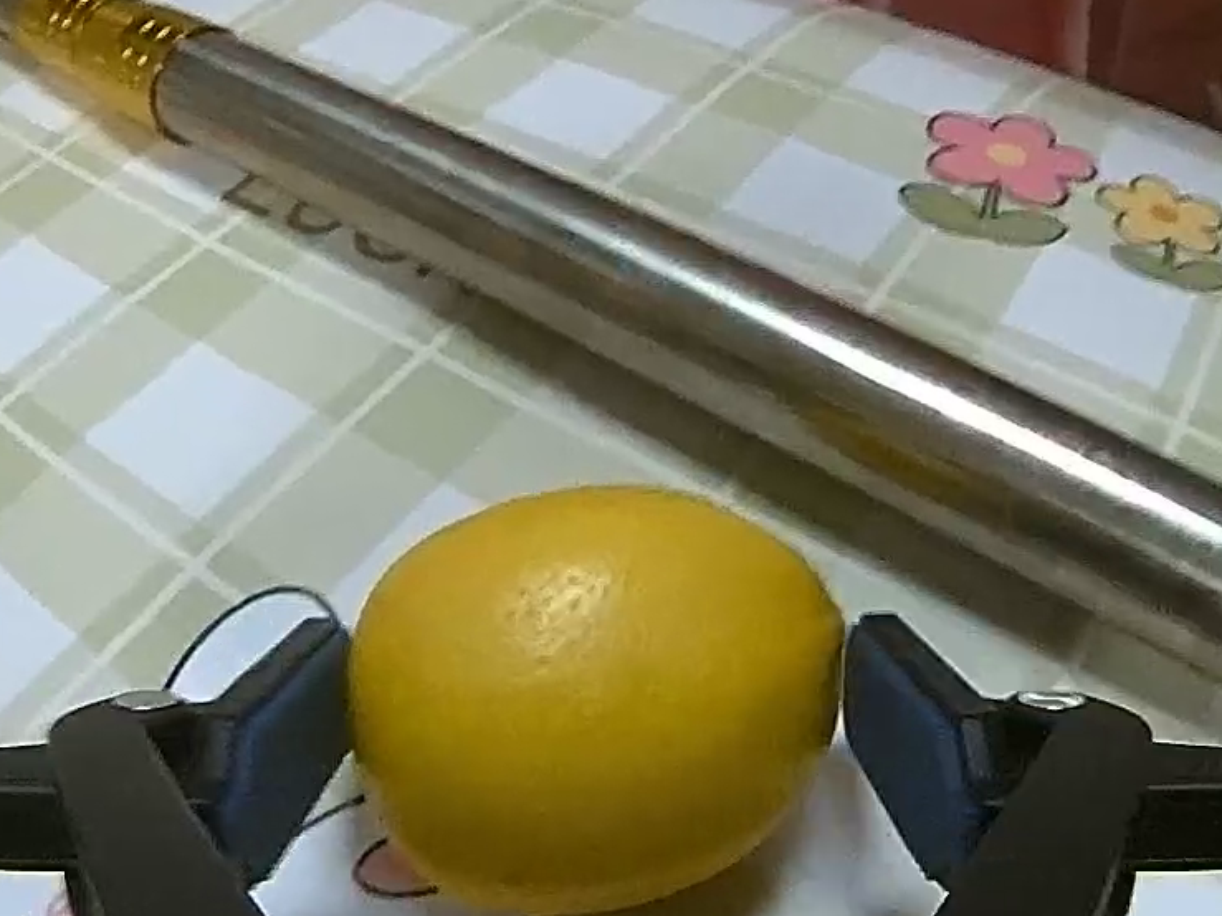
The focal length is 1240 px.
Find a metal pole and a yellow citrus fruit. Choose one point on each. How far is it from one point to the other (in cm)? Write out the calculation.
Metal pole: pixel (1141, 543), depth ≈ 17.0 cm
Yellow citrus fruit: pixel (591, 685), depth ≈ 12.1 cm
Offset across the image ≈ 8.1 cm
Depth offset = 17.0 − 12.1 = 4.9 cm
Distance = √(offset across the image² + depth offset²) = √(8.1² + 4.9²) = 9.5 cm
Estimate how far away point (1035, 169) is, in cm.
27.7
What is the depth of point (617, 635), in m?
0.12
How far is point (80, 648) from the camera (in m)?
0.19
